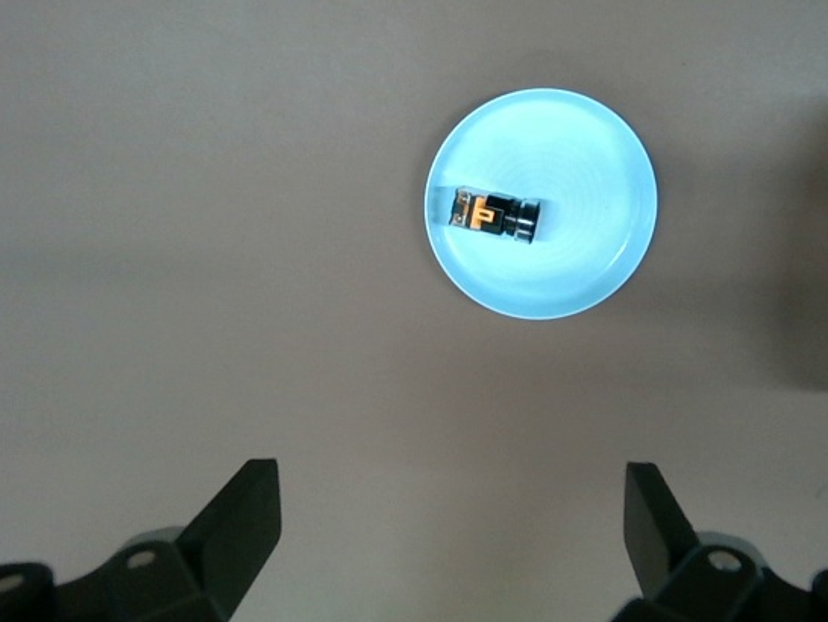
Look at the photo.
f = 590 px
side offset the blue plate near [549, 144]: 0.059 m to the right.
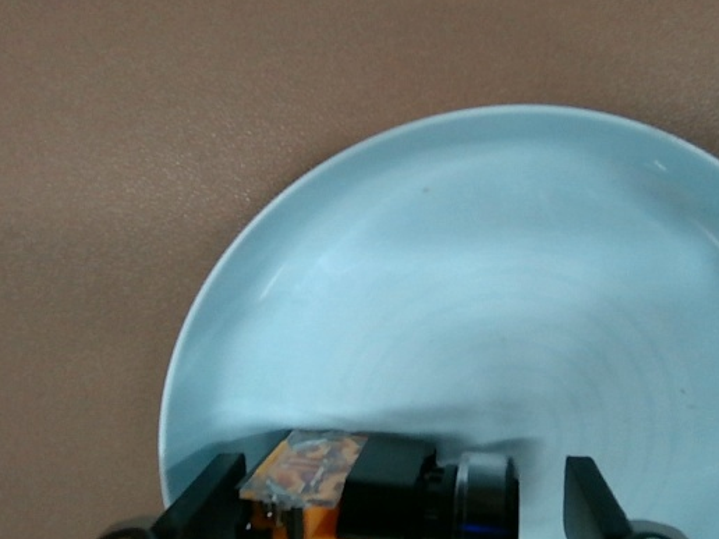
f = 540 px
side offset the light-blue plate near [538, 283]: 0.038 m to the right.
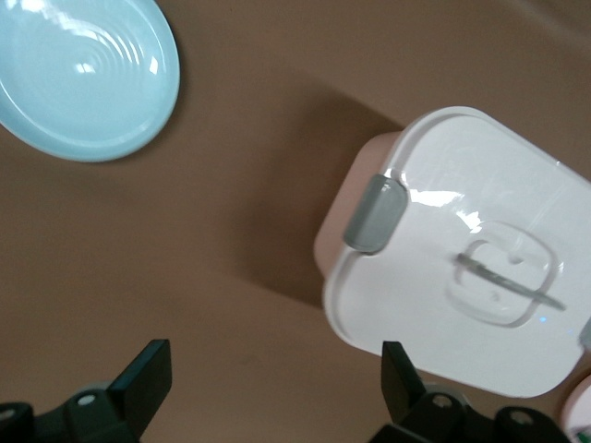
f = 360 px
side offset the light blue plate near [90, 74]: 0.196 m to the left.
